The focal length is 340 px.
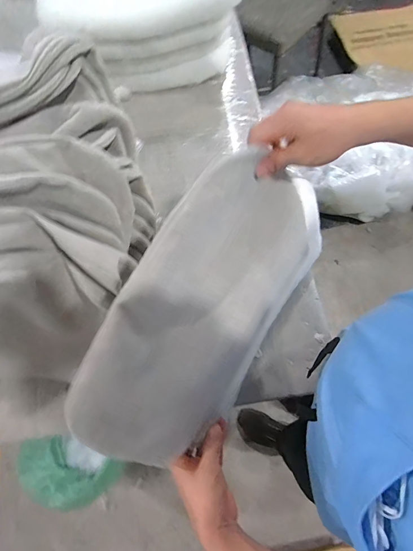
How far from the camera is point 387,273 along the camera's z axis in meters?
1.494

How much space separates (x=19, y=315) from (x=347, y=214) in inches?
53.98

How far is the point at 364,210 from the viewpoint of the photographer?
147.0 centimetres

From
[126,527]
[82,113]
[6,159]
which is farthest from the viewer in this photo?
[126,527]

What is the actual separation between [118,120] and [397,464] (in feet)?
1.756

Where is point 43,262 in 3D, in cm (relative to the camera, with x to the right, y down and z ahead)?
(-23.9, -1.9, 49.2)

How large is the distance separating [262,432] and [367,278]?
0.797 meters

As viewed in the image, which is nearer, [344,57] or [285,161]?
[285,161]

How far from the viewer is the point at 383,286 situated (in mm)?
1471

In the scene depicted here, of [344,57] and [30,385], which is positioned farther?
[344,57]

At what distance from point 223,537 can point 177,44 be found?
97.4cm

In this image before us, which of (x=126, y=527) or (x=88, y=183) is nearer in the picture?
(x=88, y=183)

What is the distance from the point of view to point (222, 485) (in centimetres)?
44.7

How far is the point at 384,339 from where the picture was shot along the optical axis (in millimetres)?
324

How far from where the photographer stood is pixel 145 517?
3.885 ft

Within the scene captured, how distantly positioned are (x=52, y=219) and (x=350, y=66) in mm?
2214

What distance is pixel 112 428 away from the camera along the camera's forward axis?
15.79 inches

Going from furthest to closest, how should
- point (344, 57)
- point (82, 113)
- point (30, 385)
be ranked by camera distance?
point (344, 57)
point (30, 385)
point (82, 113)

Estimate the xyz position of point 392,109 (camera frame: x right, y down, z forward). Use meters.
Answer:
(0.204, -0.182, 0.369)

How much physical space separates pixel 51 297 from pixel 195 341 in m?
0.249

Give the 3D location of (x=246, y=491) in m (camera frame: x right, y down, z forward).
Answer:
(0.138, 0.746, 1.163)

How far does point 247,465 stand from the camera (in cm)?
122.3

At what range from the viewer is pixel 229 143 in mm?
847
